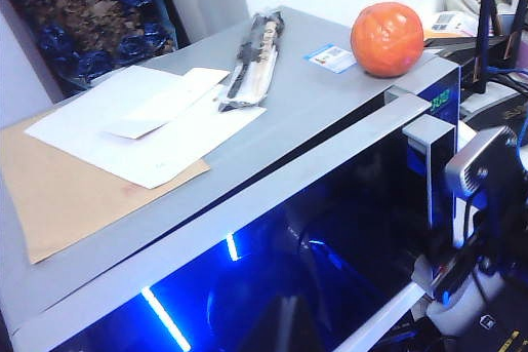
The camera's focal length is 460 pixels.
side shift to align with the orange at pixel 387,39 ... right: 5.7 cm
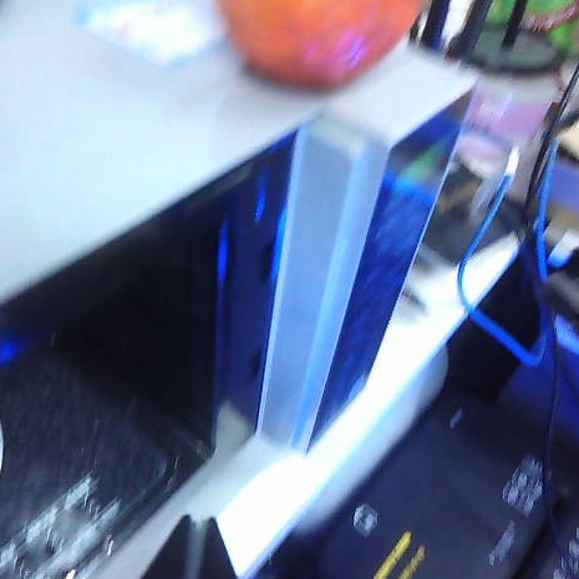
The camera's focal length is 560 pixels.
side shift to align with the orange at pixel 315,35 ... right: 2.8 cm
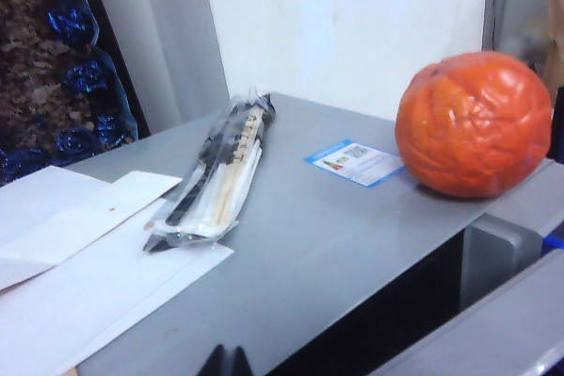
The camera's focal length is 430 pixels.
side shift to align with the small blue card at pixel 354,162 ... right: 6.5 cm
